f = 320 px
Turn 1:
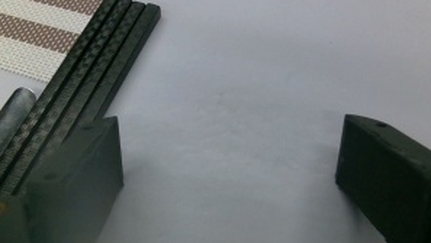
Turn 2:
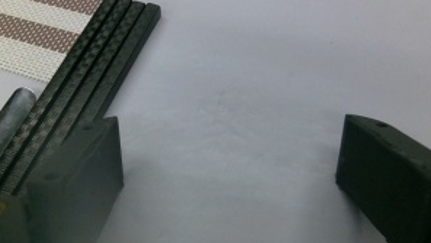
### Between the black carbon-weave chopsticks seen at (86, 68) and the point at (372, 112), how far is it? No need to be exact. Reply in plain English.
The distance of the point at (372, 112) from the black carbon-weave chopsticks seen at (86, 68) is about 11 centimetres.

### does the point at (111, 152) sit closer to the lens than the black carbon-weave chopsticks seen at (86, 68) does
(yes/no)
yes

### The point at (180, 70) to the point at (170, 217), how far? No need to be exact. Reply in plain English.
The estimated distance from the point at (170, 217) to the point at (180, 70) is 6 centimetres.

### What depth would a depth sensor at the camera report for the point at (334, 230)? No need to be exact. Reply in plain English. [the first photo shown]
Relative to the camera, the point at (334, 230) sits at a depth of 10 centimetres.

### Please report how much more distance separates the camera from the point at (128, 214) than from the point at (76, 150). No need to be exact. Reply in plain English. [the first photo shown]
The camera's distance to the point at (128, 214) is greater than its distance to the point at (76, 150) by 3 centimetres.

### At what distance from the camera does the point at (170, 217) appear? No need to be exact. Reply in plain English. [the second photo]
Seen from the camera, the point at (170, 217) lies at a depth of 10 centimetres.

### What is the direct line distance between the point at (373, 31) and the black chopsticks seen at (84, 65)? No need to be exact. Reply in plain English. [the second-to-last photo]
The black chopsticks seen at (84, 65) lies at a distance from the point at (373, 31) of about 12 centimetres.

